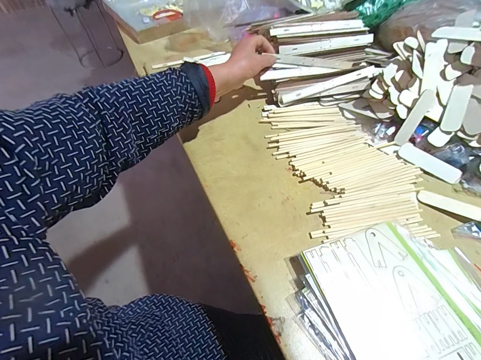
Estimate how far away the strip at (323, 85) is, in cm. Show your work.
Edges: (278, 102), (381, 68)
Actual span: about 22.8 cm
Apparent span = sqrt((381 - 278)^2 + (102 - 68)^2) = 108 px
Focal length: about 240 px
Distance = focal length * actual span / apparent span = 240 * 22.8 / 108 = 50.7 cm
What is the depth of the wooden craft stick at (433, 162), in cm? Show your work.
Edges: (400, 147), (459, 180)
Actual span: about 12.0 cm
Apparent span = sqrt((459 - 400)^2 + (180 - 147)^2) = 68 px
Distance = focal length * actual span / apparent span = 240 * 12.0 / 68 = 42.4 cm
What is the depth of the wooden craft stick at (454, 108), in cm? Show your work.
Edges: (463, 85), (448, 132)
Actual span: about 8.8 cm
Apparent span = sqrt((463 - 448)^2 + (132 - 85)^2) = 49 px
Distance = focal length * actual span / apparent span = 240 * 8.8 / 49 = 43.1 cm
